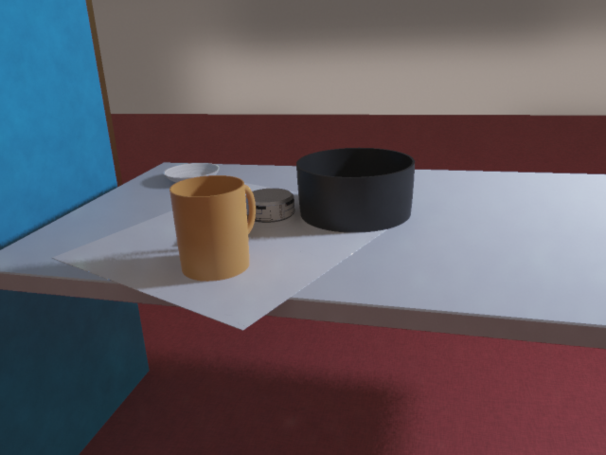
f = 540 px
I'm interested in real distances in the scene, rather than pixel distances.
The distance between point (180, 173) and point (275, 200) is 36 cm.
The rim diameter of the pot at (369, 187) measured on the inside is 18 cm.
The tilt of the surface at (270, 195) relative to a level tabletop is 0°.
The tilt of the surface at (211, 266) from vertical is 2°.
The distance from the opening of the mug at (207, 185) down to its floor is 11 cm.
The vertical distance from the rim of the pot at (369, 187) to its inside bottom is 8 cm.
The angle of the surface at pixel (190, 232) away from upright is 1°.
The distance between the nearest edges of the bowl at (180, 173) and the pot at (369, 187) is 24 cm.
